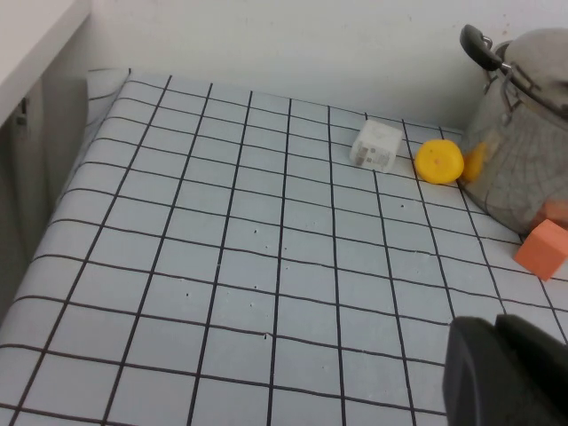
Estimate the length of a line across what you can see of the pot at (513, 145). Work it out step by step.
True size ≈ 18.6 cm
Edge pixels: (513, 41), (513, 230)
Apparent size = 230 - 41 = 189 px
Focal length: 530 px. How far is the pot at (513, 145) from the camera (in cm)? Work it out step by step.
Depth = focal length * true size / apparent size = 530 * 18.6 / 189 = 52.2 cm
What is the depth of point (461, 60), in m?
0.64
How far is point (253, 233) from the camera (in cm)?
44.3
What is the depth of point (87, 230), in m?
0.41
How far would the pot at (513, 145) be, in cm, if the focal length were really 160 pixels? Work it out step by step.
Depth = focal length * true size / apparent size = 160 * 18.6 / 189 = 15.7 cm
